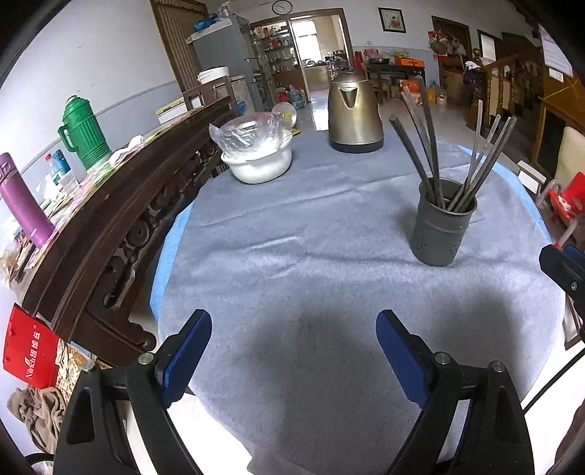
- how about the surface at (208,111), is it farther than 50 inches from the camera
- No.
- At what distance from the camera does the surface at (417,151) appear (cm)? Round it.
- That's 49 centimetres.
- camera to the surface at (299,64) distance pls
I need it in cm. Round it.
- It's roughly 318 centimetres from the lens.
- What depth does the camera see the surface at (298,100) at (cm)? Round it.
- It's about 333 centimetres away.
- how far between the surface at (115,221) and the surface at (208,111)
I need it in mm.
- It comes to 520 millimetres.
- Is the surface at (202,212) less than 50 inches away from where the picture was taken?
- Yes.
